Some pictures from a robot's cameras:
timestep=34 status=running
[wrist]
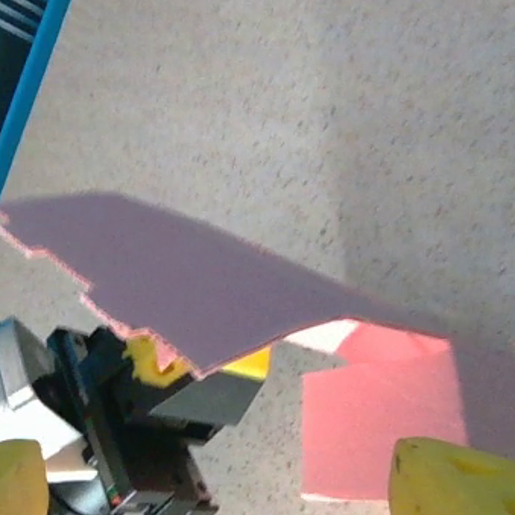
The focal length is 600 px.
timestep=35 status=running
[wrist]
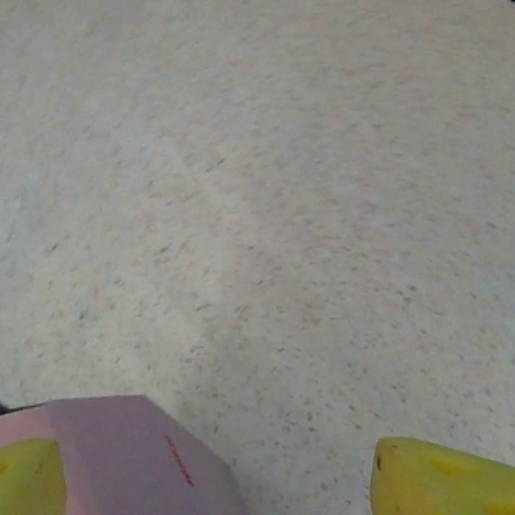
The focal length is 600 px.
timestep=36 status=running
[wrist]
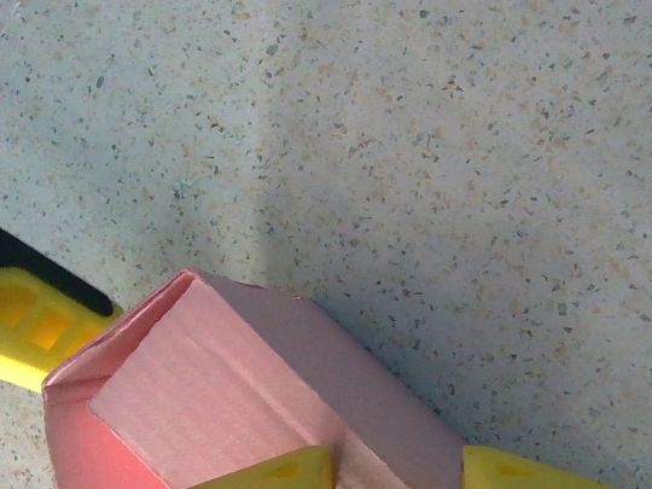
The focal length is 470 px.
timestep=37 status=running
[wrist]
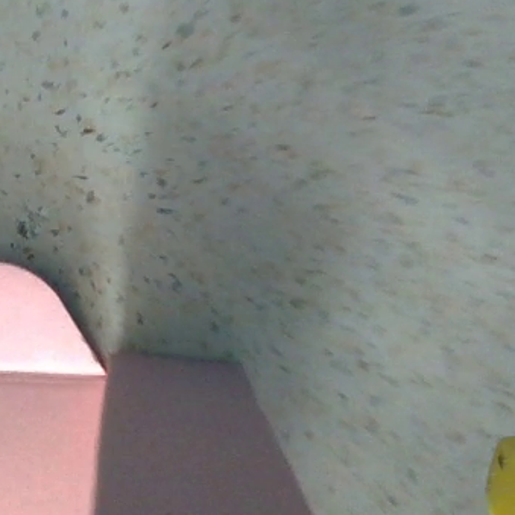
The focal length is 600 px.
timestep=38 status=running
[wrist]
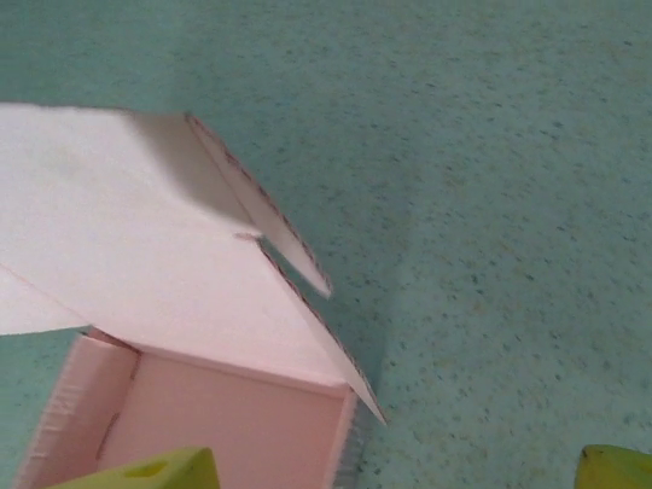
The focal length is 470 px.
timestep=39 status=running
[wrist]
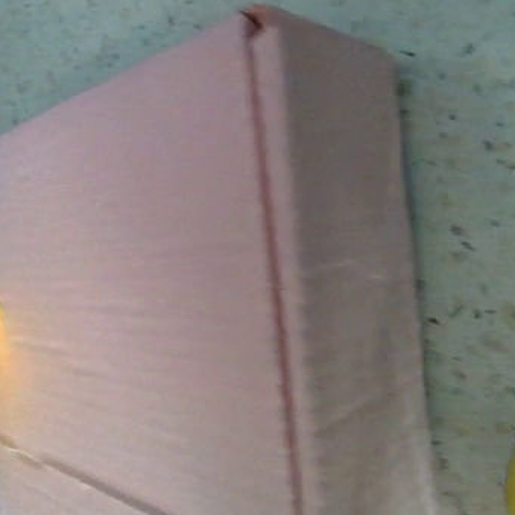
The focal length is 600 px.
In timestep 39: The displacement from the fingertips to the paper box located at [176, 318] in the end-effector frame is 0.8 cm left, 0.3 cm up and 3.8 cm forward.
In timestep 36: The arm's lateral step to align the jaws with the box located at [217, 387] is 4.0 cm left.
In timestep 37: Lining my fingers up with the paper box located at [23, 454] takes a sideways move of 6.0 cm left.
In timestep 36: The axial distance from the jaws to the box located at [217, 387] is 1.8 cm.
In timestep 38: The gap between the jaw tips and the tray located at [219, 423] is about 18.9 cm.
